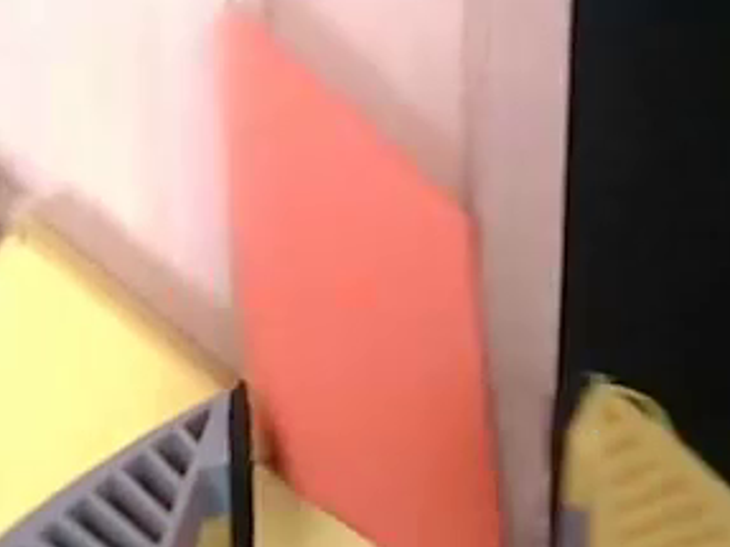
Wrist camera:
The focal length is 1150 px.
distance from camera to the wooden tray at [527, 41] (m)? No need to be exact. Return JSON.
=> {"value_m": 0.13}
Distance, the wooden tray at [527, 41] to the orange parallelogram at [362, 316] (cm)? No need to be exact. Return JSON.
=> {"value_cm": 4}
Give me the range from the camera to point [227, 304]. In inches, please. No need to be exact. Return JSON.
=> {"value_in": 5}
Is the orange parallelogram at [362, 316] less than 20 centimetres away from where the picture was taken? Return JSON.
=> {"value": true}
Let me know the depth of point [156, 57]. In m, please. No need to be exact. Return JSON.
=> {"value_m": 0.12}
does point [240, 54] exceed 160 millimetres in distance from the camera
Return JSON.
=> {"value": false}
